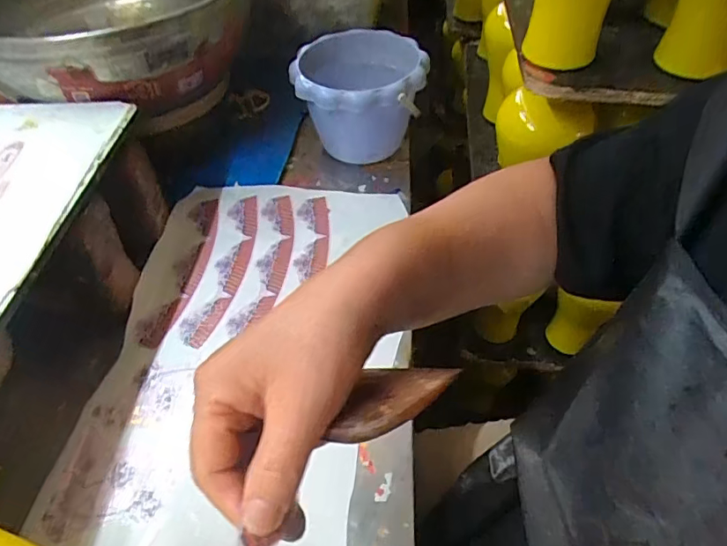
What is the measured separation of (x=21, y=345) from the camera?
1.403 ft

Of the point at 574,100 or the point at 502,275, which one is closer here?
the point at 502,275

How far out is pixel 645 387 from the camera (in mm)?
231

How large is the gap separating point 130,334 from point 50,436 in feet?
0.35

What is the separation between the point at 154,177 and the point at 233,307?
16.4cm

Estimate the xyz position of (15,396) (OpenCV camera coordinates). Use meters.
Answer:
(-0.287, 0.102, 0.424)

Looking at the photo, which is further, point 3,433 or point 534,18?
point 534,18

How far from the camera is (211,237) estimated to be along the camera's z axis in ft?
1.90

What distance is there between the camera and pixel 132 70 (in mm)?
496

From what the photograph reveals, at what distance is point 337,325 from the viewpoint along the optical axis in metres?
0.23

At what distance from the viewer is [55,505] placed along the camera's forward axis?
0.39m

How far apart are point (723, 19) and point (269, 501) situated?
537mm

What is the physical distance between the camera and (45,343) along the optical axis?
1.438ft

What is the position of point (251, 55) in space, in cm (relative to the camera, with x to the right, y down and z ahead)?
(-15.7, -30.5, 72.3)

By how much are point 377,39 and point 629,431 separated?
0.56 m

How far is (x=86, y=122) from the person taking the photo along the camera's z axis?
1.580 feet

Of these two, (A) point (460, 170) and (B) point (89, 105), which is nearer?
(B) point (89, 105)

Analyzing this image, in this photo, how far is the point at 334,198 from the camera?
0.61m

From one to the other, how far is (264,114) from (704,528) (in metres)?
0.69

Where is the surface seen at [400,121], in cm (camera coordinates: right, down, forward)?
(4.4, -17.8, 60.7)

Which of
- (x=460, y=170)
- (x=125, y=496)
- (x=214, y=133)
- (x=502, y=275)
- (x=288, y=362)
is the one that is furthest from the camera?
(x=460, y=170)

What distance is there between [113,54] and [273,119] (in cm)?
26.3

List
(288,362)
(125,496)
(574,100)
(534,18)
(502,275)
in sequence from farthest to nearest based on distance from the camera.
(534,18) > (574,100) > (125,496) > (502,275) > (288,362)
